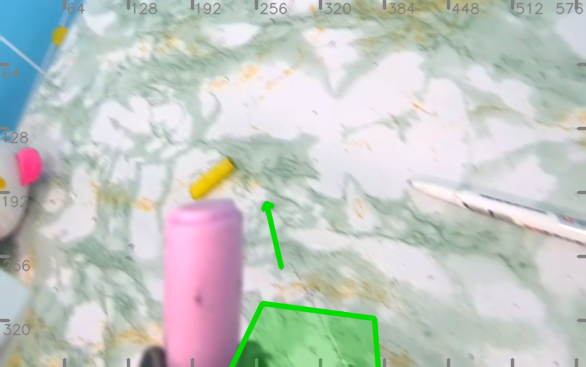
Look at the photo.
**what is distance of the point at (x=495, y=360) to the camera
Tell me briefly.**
About 29.9 cm from the camera.

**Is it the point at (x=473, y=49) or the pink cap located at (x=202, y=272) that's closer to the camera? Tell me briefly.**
The pink cap located at (x=202, y=272), it seems.

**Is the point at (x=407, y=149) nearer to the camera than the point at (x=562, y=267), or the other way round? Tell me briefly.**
I'd say the point at (x=562, y=267).

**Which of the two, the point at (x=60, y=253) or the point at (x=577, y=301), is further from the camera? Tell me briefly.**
The point at (x=60, y=253) is farther.

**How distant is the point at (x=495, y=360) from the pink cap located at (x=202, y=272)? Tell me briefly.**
It's about 25.3 cm.

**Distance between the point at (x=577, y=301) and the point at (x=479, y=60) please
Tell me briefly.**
About 13.2 cm apart.

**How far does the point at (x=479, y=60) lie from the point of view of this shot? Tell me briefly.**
Maybe 33.9 cm.

